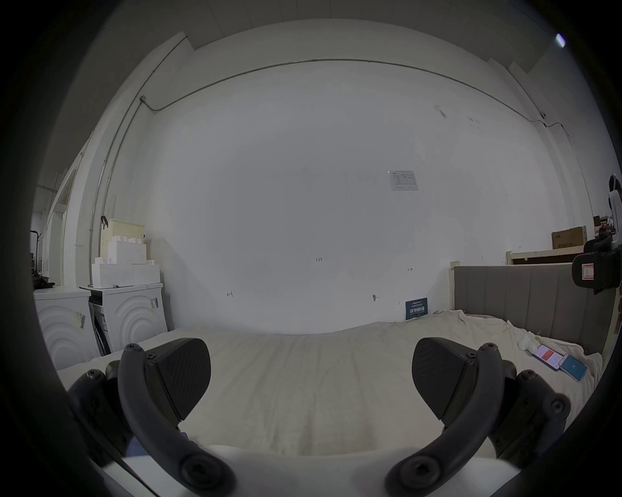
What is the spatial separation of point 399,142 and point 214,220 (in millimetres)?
1550

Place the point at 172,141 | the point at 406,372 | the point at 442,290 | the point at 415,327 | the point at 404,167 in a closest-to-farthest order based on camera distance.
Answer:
the point at 406,372, the point at 415,327, the point at 442,290, the point at 404,167, the point at 172,141

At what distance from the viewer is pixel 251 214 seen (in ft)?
3.959

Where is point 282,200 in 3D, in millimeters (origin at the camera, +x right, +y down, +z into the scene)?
(-200, -332, 1201)

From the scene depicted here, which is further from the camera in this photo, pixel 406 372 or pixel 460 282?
pixel 460 282

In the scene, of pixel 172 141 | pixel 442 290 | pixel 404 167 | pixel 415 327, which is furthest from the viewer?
pixel 172 141

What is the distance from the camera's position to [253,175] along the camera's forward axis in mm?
1229

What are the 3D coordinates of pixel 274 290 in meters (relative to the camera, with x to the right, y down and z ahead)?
(-0.240, 0.268, 1.155)

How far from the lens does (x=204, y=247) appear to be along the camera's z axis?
3.977 feet

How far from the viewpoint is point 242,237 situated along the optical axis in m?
1.197

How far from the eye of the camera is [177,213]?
1.253 m

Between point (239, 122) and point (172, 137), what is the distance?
2.785ft

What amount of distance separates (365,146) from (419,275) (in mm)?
1011

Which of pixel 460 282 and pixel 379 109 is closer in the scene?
pixel 460 282

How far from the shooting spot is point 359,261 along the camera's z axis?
44.86 inches

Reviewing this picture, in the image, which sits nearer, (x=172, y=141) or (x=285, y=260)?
(x=285, y=260)

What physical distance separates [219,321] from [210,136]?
1.581 m

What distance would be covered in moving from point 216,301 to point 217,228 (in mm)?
525

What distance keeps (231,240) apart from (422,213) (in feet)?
4.454

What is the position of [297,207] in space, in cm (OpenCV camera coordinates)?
(-9.5, -27.3, 119.0)

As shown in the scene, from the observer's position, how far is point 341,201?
3.862 ft

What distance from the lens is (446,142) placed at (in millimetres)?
1157

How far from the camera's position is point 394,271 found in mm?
1119
